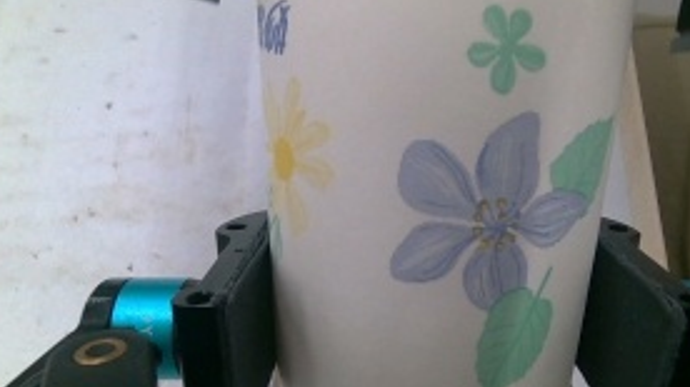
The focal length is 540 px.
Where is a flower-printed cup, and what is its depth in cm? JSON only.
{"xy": [443, 53], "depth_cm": 6.2}
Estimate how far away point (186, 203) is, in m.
0.204
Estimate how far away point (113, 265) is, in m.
0.200
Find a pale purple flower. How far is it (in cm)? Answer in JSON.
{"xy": [496, 215], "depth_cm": 7.0}
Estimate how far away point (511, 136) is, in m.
0.066
